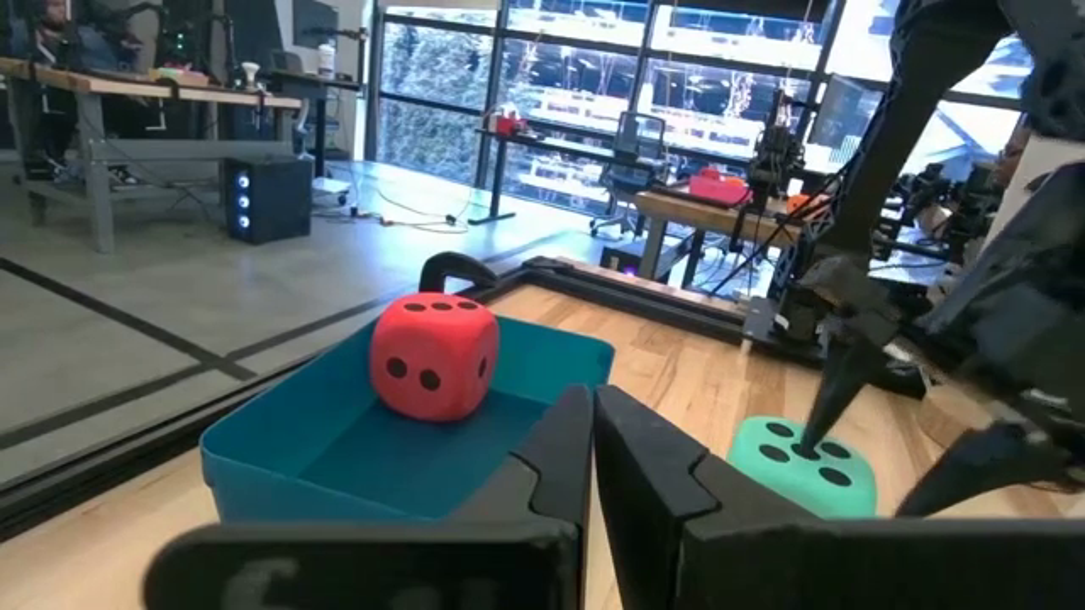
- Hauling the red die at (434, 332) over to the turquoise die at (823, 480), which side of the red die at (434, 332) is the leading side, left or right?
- Right
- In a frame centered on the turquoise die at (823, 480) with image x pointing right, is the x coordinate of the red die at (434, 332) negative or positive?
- Negative
